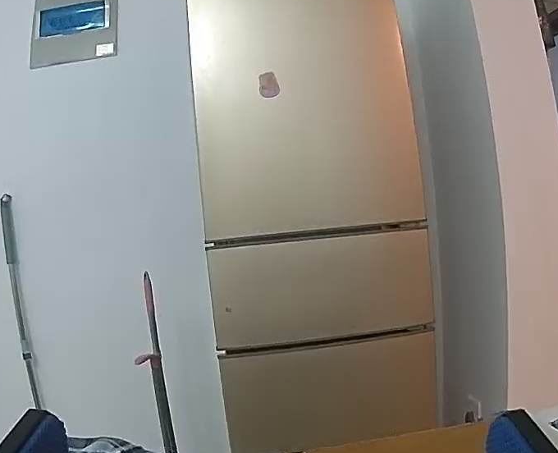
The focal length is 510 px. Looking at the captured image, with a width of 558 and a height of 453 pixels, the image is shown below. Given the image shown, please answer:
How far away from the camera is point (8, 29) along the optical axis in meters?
1.576

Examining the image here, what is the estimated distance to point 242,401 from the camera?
3.625 feet

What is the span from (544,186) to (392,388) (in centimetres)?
70.5

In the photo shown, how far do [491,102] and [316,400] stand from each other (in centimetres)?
90.8

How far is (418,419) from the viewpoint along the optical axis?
3.723ft

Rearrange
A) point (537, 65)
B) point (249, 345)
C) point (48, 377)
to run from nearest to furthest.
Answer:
point (249, 345), point (537, 65), point (48, 377)

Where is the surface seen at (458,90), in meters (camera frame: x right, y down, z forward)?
(0.551, -0.426, 1.455)

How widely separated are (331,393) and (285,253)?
34.2 centimetres

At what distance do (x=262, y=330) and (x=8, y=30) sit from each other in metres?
1.439

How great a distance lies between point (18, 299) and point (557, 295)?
1706mm

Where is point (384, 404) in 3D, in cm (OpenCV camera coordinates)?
(25.2, 42.1, 112.8)

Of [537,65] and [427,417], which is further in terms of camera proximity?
[537,65]

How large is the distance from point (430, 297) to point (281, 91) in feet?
1.955

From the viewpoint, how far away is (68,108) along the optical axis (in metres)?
1.593

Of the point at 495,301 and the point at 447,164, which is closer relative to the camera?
the point at 495,301

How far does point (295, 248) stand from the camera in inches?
44.47

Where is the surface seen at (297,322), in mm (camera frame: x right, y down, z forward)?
(42, 217, 1126)

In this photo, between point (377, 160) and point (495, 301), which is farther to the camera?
point (495, 301)

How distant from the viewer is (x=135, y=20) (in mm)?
1624

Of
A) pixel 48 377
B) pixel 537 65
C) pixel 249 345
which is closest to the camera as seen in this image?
pixel 249 345

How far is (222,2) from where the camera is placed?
113.6 cm

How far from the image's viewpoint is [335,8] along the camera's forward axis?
116.1 cm

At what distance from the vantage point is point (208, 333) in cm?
160.6
